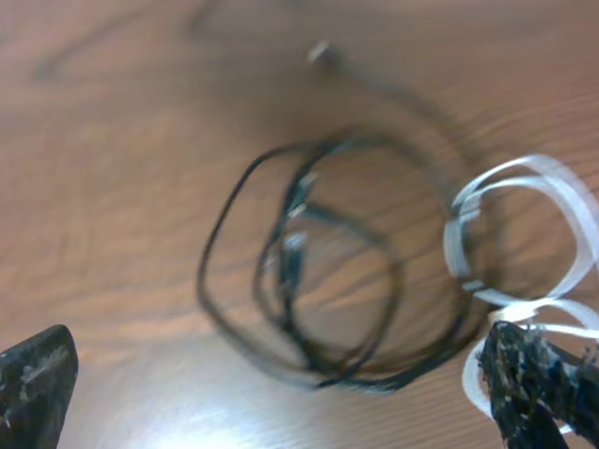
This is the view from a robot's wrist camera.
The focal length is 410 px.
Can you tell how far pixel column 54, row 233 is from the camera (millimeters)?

That's 309 millimeters.

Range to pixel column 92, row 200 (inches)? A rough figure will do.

Estimated at 12 inches.

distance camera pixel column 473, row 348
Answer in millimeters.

It's about 322 millimeters away.

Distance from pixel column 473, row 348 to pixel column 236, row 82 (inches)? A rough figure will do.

It's about 11 inches.

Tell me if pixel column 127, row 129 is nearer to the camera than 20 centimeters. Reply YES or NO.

NO

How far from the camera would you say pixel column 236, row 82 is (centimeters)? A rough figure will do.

It's 34 centimeters away.

